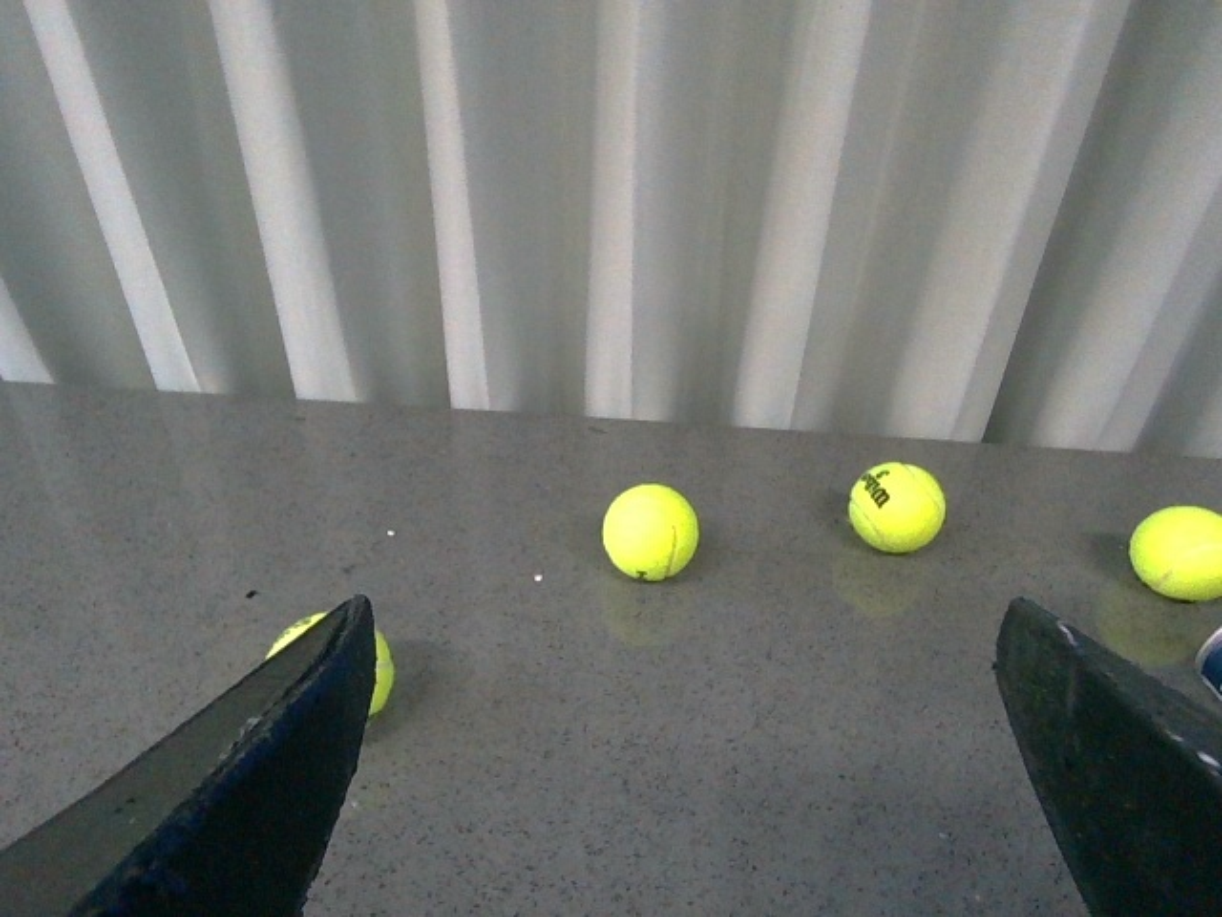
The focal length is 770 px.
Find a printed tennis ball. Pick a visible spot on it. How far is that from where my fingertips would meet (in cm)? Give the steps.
Where the fingertips would meet: at (676, 630), depth ≈ 10.2 cm
Printed tennis ball: at (898, 501), depth ≈ 55.6 cm
Forward = object depth - fingertip depth = 55.6 - 10.2 = 45.4 cm
Right of the fingertips ≈ 20.2 cm
Down from the fingertips ≈ 0.2 cm
Distance = sqrt(forward^2 + right^2 + down^2) = sqrt(45.4^2 + 20.2^2 + 0.2^2) = 49.7 cm
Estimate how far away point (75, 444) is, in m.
0.67
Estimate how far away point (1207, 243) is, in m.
0.63
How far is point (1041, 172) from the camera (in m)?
0.60
